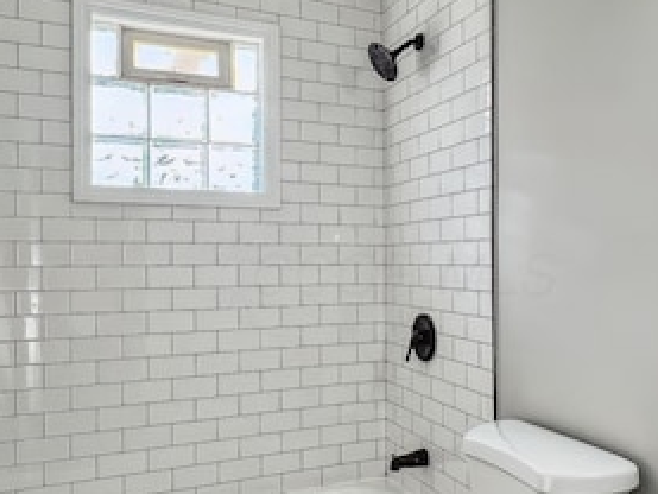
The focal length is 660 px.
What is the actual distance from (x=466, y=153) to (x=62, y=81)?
4.73 feet

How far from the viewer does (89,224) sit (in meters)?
2.49

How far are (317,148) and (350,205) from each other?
10.6 inches

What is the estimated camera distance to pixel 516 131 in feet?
6.55

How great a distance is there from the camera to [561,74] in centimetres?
180

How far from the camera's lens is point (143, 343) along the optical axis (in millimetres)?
2541

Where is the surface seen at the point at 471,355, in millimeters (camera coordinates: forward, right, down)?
(2204, 495, 370)

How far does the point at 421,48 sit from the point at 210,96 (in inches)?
33.5

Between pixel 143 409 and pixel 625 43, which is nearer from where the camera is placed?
pixel 625 43

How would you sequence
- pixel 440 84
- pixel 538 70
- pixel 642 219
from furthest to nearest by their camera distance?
1. pixel 440 84
2. pixel 538 70
3. pixel 642 219

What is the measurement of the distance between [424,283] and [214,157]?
37.9 inches

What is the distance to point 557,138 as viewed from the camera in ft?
5.96

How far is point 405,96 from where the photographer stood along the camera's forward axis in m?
2.68

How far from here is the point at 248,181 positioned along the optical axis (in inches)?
107

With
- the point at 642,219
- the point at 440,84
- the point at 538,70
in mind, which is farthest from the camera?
the point at 440,84

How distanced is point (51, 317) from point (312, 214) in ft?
3.36

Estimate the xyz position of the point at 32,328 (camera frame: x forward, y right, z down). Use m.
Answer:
(2.42, -1.00, 0.29)

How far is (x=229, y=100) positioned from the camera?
2740 millimetres

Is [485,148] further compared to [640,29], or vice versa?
[485,148]

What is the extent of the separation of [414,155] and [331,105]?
43 centimetres

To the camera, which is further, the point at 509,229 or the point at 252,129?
the point at 252,129

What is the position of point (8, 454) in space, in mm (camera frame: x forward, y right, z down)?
(2386, -1075, 716)

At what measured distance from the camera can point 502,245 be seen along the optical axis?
2059 mm
